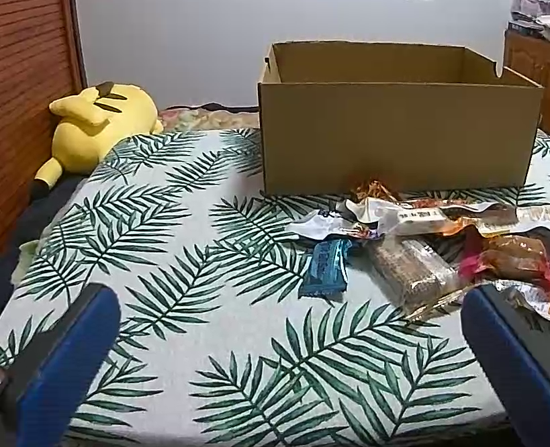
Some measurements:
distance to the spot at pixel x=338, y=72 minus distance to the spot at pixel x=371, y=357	320 mm
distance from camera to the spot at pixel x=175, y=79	2108 mm
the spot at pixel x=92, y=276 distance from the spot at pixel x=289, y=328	175 mm
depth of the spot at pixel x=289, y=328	284 mm
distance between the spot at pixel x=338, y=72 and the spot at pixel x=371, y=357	447 mm
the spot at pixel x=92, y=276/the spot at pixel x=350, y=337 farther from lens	the spot at pixel x=92, y=276
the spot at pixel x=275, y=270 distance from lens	337 mm
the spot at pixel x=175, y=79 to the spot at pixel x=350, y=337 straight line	2108 mm
